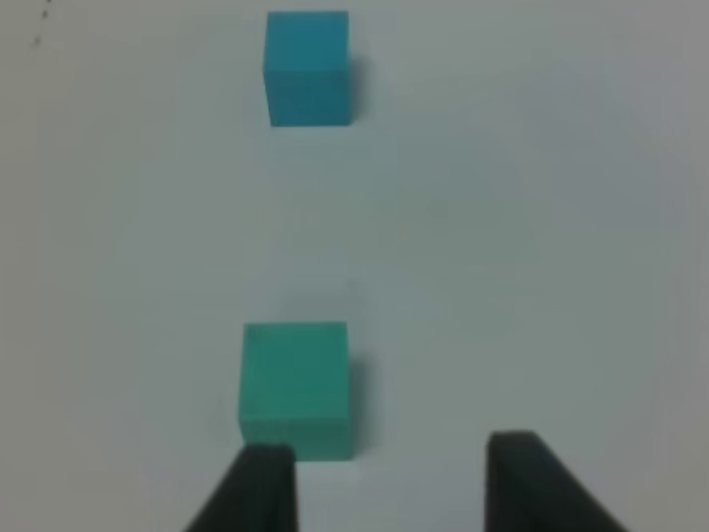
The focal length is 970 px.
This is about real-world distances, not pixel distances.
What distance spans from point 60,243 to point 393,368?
0.541ft

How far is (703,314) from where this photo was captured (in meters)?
0.415

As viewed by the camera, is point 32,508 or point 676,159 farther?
point 676,159

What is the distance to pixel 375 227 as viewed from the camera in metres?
0.446

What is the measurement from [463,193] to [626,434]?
13.6 centimetres

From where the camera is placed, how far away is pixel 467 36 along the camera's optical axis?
525mm

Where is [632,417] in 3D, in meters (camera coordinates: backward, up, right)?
(-0.386, -0.059, 0.109)

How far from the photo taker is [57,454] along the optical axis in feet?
1.247

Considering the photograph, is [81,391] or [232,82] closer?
[81,391]

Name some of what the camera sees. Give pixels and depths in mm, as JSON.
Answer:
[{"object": "blue block", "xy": [309, 68], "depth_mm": 450}, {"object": "teal block", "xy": [295, 389], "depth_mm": 353}]

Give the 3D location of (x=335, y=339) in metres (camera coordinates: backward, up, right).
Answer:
(-0.364, -0.028, -0.007)

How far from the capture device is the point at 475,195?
1.499 feet

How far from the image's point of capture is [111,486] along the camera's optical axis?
14.65 inches

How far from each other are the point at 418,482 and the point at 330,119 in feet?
0.632

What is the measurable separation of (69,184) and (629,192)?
0.872 ft

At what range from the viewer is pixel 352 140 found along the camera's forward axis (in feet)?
1.572

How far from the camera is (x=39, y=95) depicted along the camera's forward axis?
0.501 metres
